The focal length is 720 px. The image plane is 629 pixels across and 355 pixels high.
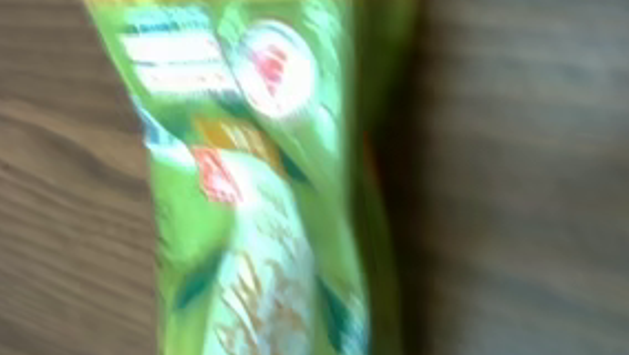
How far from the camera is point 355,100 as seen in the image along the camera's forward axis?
0.369ft

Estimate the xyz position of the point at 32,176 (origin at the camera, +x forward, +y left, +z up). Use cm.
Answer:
(21.2, 8.0, 0.0)

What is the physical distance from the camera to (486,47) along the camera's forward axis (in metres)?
0.147

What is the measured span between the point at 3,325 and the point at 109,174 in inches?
2.89

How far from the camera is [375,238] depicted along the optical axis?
0.133 m

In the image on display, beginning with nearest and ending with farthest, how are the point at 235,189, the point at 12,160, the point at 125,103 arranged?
1. the point at 235,189
2. the point at 125,103
3. the point at 12,160

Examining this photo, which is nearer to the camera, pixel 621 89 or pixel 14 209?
pixel 621 89

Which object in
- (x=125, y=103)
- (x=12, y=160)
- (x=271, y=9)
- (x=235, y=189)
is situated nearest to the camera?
(x=271, y=9)

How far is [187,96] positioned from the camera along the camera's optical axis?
126 mm

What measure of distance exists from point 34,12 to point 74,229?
0.059 meters

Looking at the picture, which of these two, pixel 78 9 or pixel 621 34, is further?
pixel 78 9

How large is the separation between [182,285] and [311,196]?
0.154 feet

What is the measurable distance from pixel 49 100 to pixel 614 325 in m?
0.155

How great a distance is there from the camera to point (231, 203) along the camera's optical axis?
137mm

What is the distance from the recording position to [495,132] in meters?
0.149

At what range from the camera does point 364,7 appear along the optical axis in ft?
0.363

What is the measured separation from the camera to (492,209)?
0.152m

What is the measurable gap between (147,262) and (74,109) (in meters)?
0.045

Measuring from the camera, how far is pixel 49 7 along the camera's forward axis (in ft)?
0.641

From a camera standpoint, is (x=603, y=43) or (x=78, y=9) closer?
(x=603, y=43)

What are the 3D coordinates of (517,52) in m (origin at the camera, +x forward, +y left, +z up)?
(0.144, -0.041, 0.025)

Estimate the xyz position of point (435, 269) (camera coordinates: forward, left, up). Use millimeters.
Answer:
(161, -28, -21)

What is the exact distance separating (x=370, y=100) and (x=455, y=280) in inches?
2.11
